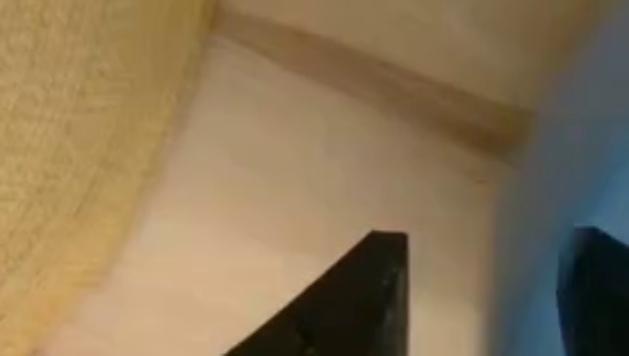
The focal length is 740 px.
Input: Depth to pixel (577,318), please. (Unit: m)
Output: 0.098 m.
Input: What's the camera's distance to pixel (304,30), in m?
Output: 0.144 m.
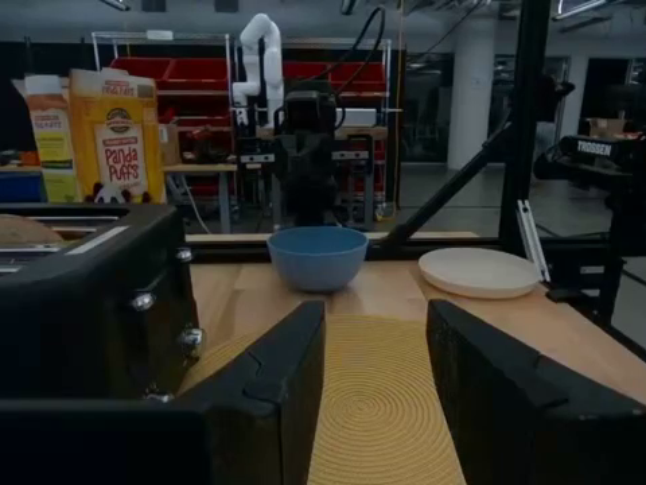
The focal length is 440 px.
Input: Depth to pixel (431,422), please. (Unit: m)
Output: 0.363 m.
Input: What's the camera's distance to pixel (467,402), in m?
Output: 0.082 m.
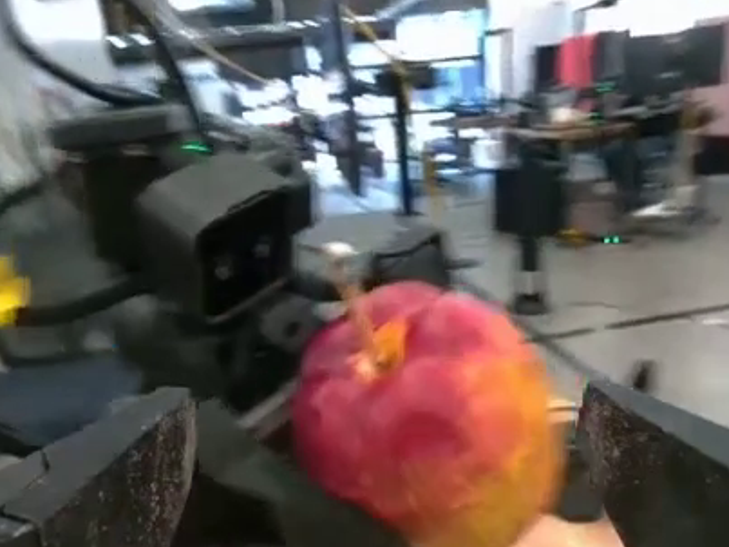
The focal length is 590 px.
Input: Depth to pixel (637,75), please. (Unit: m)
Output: 4.606 m.
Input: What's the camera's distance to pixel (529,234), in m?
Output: 3.649 m.
